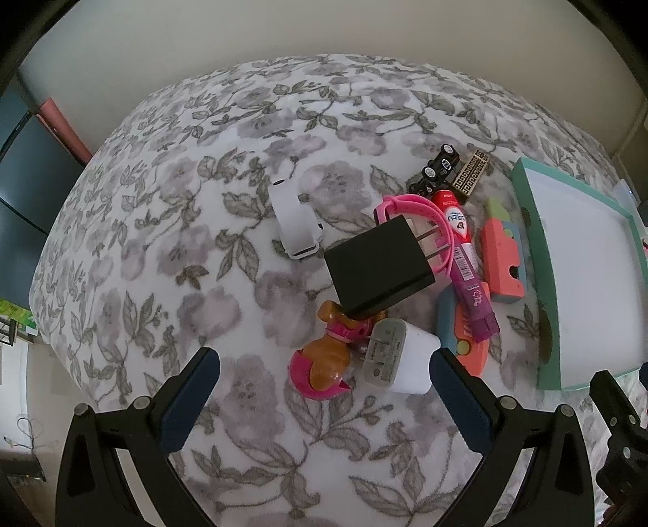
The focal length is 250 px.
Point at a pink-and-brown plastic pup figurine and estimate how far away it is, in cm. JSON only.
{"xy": [325, 360], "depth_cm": 13.3}
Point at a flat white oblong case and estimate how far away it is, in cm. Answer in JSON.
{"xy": [294, 225], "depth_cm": 17.0}
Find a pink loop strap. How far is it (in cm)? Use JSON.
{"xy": [416, 219], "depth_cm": 16.9}
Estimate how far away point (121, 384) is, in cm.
17.8
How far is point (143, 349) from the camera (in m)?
0.19
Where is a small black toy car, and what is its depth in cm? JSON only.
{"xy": [435, 170], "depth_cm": 18.1}
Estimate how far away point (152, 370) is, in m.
0.18
